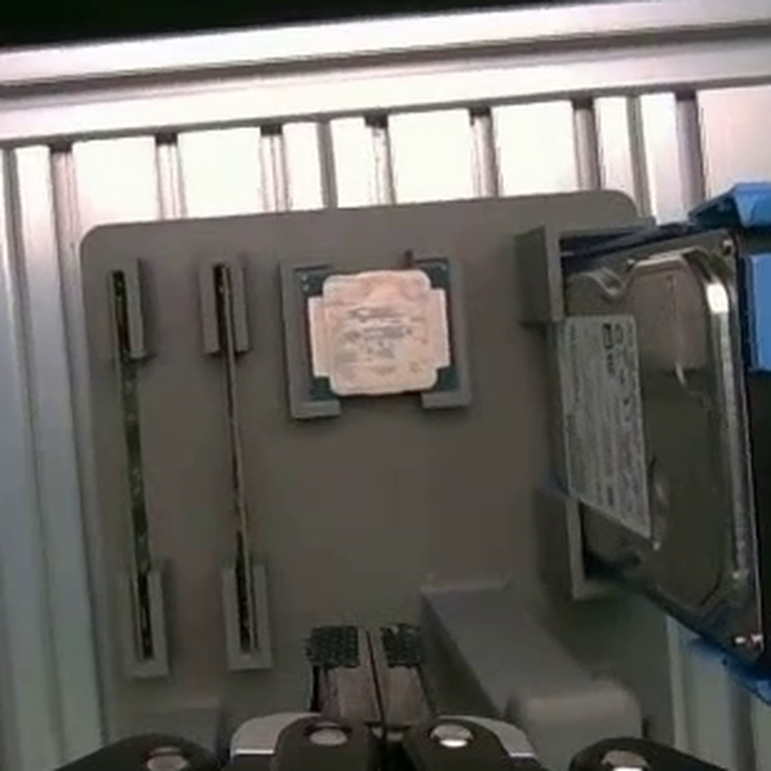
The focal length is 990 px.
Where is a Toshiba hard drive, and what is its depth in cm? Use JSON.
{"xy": [697, 444], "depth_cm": 23.7}
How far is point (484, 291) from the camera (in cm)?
36.7
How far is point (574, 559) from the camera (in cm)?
32.9
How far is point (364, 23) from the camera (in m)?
0.376
